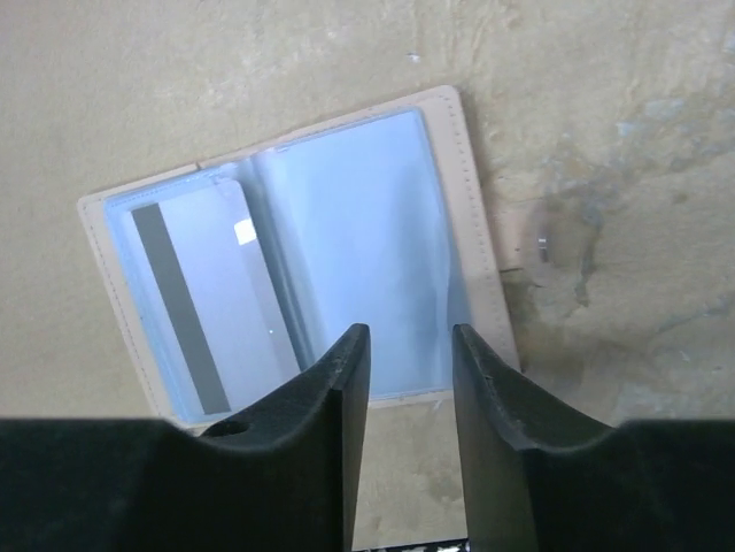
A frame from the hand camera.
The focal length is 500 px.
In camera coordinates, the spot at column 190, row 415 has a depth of 8.6 in.
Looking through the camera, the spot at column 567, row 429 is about 2.8 in away.
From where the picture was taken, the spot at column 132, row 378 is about 9.2 in away.
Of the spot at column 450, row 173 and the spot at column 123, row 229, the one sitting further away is the spot at column 123, row 229.
